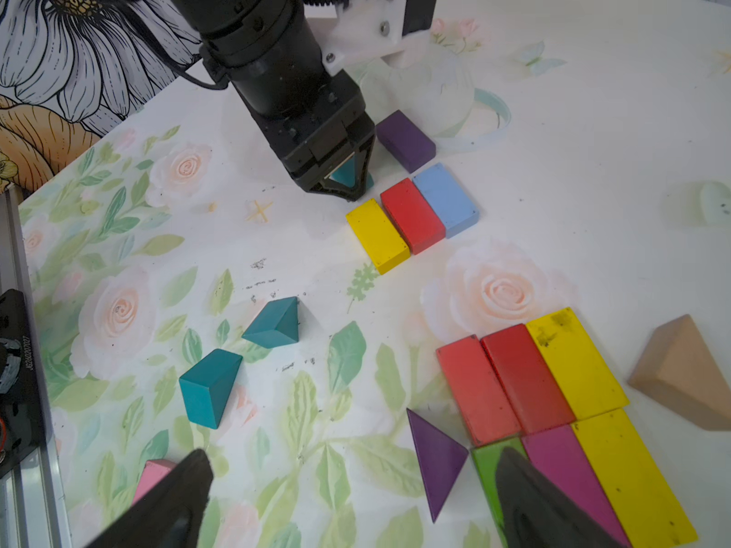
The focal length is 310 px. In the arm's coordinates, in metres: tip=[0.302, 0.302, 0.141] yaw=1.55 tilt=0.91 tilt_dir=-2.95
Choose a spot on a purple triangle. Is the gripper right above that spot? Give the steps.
Purple triangle: at (437, 462)
Where the gripper would land: (403, 446)
Error right in the picture ≈ 0.022 m
Error up in the picture ≈ -0.007 m
Picture right, in the arm's axes = (cos(yaw), sin(yaw)) = (cos(1.55), sin(1.55)) = (0.021, 1.000)
Picture up, in the arm's axes = (-sin(yaw), cos(yaw)) = (-1.000, 0.021)
Move = error right × picture right + error up × picture up = 0.022 × (0.021, 1.000) + (-0.007) × (-1.000, 0.021) = (0.007, 0.022) m
Target = tip + move = (0.302, 0.302) + (0.007, 0.022) = (0.309, 0.324) m
Length of the move = √(0.007² + 0.022²) = 0.023 m
Lined up (within 0.02 m)? 0.023 ≥ 0.02, so no
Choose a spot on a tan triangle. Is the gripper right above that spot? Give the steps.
Tan triangle: at (690, 379)
Where the gripper would land: (403, 446)
Error right in the picture ≈ 0.156 m
Error up in the picture ≈ 0.033 m
Picture right, in the arm's axes = (cos(yaw), sin(yaw)) = (cos(1.55), sin(1.55)) = (0.021, 1.000)
Picture up, in the arm's axes = (-sin(yaw), cos(yaw)) = (-1.000, 0.021)
Move = error right × picture right + error up × picture up = 0.156 × (0.021, 1.000) + 0.033 × (-1.000, 0.021) = (-0.030, 0.157) m
Target = tip + move = (0.302, 0.302) + (-0.030, 0.157) = (0.272, 0.459) m
Length of the move = √((-0.030)² + 0.157²) = 0.160 m
Lined up (within 0.02 m)? 0.160 ≥ 0.02, so no
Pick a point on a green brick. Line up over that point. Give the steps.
Green brick: at (486, 459)
Where the gripper would land: (403, 446)
Error right in the picture ≈ 0.051 m
Error up in the picture ≈ -0.006 m
Picture right, in the arm's axes = (cos(yaw), sin(yaw)) = (cos(1.55), sin(1.55)) = (0.021, 1.000)
Picture up, in the arm's axes = (-sin(yaw), cos(yaw)) = (-1.000, 0.021)
Move = error right × picture right + error up × picture up = 0.051 × (0.021, 1.000) + (-0.006) × (-1.000, 0.021) = (0.007, 0.051) m
Target = tip + move = (0.302, 0.302) + (0.007, 0.051) = (0.309, 0.353) m
Length of the move = √(0.007² + 0.051²) = 0.051 m
Already lined up (within 0.02 m)? 0.051 ≥ 0.02, so no
